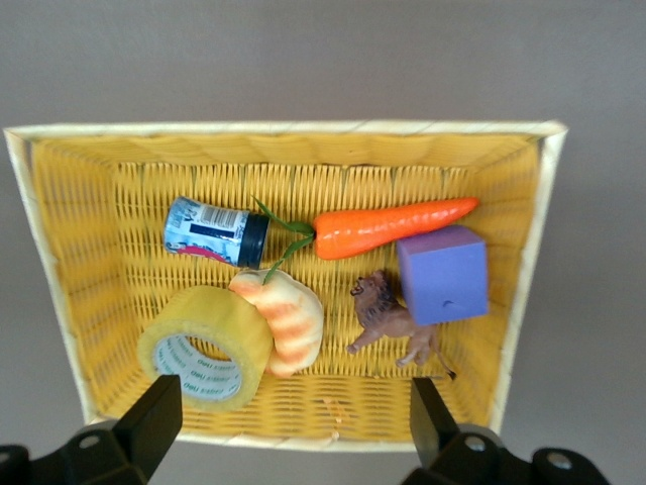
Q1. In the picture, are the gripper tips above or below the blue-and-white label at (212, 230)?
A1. Below

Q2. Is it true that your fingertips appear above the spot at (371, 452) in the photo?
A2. Yes

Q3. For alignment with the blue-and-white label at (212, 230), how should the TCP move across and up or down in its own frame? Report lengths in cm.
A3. Left: 7.8 centimeters, then up: 5.3 centimeters

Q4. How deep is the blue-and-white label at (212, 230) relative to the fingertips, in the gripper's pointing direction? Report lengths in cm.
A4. ~15.5 centimeters

